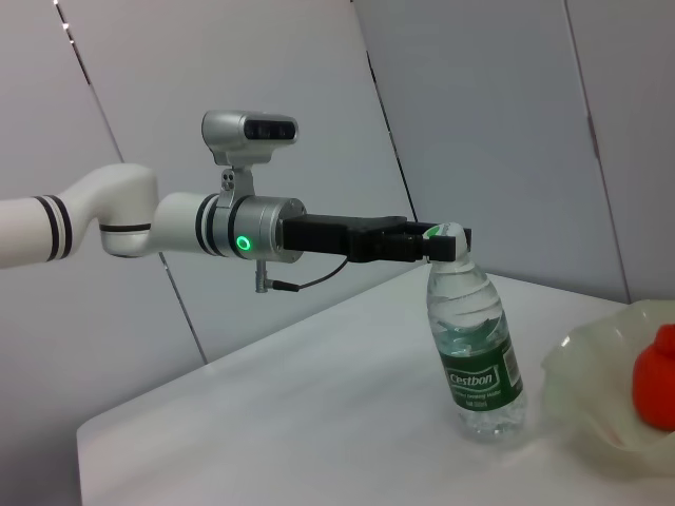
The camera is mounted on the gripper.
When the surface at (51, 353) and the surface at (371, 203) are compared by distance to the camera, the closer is the surface at (51, 353).
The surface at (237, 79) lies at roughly 91 cm from the camera.
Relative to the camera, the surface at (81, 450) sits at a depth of 78 cm.
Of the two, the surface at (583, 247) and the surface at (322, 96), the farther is the surface at (322, 96).
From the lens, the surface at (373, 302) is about 96 cm away.
